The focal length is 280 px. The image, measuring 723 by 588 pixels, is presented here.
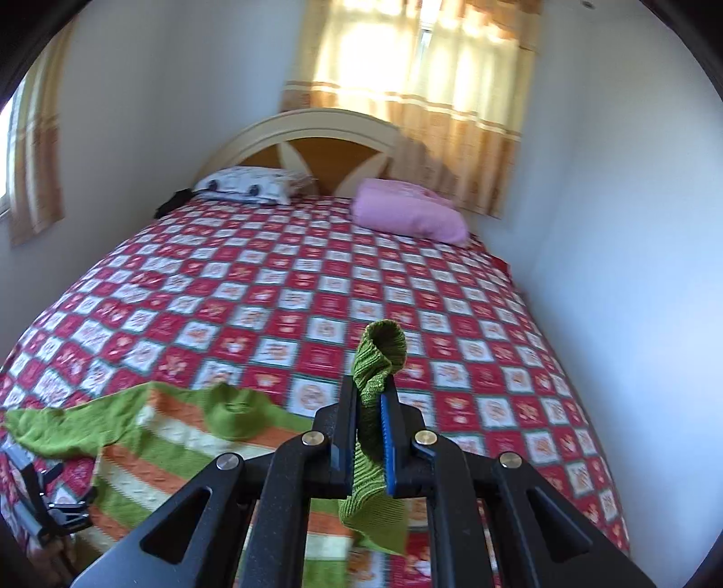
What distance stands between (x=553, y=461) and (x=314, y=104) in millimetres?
1870

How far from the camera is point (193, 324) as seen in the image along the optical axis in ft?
1.797

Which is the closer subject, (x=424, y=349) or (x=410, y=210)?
(x=424, y=349)

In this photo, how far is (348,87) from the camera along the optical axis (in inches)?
47.96

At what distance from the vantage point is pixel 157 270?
0.695 meters

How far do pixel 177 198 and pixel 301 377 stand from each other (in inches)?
66.09

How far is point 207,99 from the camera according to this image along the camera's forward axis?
1.214 m

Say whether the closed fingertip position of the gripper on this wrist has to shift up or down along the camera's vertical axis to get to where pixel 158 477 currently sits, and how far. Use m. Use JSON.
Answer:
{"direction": "down", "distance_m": 0.212}

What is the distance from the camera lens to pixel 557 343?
4.834 feet

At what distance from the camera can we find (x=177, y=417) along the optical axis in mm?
371

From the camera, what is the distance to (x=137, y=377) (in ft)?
1.304

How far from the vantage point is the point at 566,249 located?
1.476 meters

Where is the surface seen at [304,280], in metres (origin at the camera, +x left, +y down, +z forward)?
(0.167, -0.090, 0.778)

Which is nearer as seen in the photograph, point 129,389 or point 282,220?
point 129,389

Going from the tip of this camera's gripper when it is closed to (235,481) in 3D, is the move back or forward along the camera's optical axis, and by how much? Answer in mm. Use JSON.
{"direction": "back", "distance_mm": 75}

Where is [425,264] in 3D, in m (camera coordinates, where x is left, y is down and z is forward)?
(-0.238, -0.179, 1.023)

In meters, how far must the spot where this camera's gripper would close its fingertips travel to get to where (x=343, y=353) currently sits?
0.453

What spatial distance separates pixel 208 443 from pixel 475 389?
0.528 metres

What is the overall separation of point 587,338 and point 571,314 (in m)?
0.225

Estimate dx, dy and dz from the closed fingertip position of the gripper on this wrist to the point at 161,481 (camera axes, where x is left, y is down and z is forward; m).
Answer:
(0.303, 0.216, 0.144)

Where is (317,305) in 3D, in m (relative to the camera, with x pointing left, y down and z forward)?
(0.113, -0.017, 0.694)

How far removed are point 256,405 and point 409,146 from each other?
150.4 cm

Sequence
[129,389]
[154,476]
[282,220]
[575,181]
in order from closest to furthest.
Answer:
[154,476]
[129,389]
[282,220]
[575,181]

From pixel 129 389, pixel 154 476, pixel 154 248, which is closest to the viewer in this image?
pixel 154 476

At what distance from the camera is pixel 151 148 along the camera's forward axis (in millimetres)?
1342

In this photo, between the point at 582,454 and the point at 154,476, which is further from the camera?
the point at 582,454

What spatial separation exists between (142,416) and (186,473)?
132 mm
